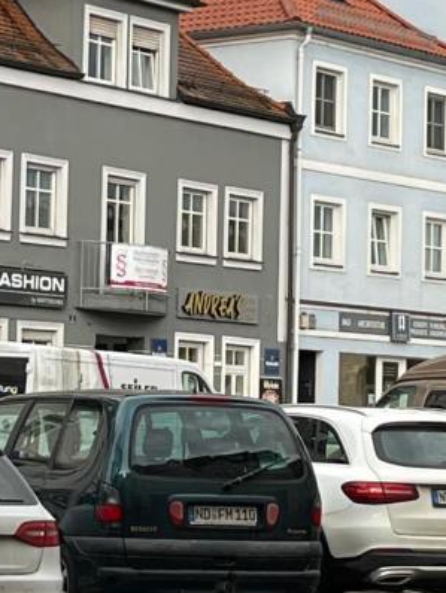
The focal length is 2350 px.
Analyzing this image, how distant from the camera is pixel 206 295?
4928 centimetres

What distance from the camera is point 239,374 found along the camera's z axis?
50716 millimetres

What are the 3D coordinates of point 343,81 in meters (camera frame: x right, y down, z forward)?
(2.80, -5.00, 54.48)

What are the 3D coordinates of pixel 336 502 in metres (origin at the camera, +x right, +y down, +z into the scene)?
(0.88, 1.60, 18.25)

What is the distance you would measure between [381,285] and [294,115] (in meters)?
5.36

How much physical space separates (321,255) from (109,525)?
37.4m

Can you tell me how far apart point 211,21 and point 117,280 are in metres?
10.6

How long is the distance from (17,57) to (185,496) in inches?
1154

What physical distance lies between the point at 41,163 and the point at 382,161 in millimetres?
12361

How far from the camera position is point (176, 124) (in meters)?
49.0

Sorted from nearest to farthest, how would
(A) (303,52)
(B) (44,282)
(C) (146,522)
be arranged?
(C) (146,522), (B) (44,282), (A) (303,52)

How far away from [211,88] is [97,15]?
428cm

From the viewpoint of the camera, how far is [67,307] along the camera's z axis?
45.7 m

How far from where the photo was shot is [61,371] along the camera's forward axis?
1328 inches

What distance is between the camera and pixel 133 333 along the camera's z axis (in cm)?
4742

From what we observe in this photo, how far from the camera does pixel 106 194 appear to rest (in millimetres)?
47197

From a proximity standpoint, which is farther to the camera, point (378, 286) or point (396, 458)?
point (378, 286)

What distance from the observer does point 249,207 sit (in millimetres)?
51318

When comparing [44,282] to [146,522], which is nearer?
[146,522]

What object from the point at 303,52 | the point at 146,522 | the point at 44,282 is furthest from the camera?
the point at 303,52

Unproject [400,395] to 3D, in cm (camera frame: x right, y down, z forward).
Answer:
(172, 96, 2287)

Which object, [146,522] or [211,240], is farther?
[211,240]

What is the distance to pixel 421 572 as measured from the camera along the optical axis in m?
18.0
